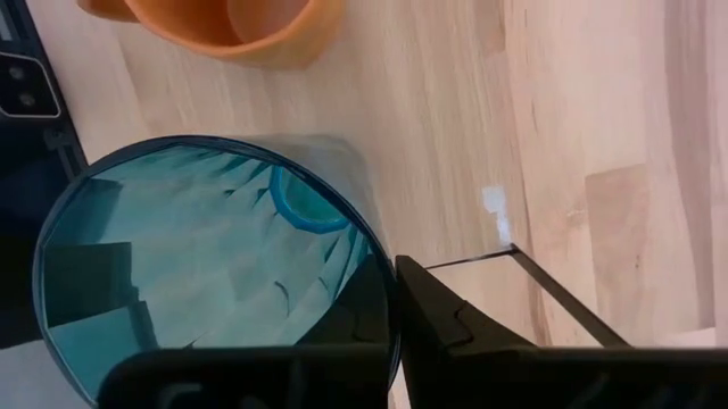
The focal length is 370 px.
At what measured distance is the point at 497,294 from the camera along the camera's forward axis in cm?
30.6

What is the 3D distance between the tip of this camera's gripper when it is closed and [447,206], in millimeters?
191

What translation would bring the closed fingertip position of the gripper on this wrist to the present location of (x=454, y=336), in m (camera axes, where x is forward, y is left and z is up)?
(-0.047, -0.005, -0.003)

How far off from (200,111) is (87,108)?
0.296 ft

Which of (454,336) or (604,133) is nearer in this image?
(454,336)

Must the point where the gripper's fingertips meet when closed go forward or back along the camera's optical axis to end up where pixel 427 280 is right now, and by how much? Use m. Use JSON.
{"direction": "back", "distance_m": 0.022}

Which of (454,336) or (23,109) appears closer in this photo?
(454,336)

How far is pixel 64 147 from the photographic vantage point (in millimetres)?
289

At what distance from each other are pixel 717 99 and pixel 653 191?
0.077 meters

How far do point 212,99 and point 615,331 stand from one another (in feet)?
1.250

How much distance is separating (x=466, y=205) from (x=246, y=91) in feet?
0.625

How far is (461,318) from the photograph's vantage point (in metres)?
0.068

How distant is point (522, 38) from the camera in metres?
0.264

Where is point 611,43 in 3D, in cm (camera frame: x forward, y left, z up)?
(26.4, -18.1, 11.8)

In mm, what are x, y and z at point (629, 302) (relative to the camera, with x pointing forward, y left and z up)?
(305, -225, -80)

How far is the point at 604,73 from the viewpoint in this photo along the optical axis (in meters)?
0.268

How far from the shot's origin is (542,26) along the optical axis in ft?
0.860

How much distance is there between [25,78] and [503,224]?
363mm

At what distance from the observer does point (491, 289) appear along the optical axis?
305mm

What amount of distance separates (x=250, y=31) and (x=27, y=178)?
221 millimetres

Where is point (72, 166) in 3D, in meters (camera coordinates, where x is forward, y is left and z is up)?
(0.293, 0.232, 0.033)

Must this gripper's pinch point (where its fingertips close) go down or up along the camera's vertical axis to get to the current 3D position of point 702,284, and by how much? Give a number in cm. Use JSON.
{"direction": "down", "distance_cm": 4.5}

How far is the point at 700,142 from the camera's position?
0.277 meters

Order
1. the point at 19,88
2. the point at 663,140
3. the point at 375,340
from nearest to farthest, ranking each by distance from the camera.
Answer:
the point at 375,340 → the point at 19,88 → the point at 663,140

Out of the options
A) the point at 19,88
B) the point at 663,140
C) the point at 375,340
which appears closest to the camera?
the point at 375,340

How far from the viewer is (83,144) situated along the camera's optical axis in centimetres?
28.9
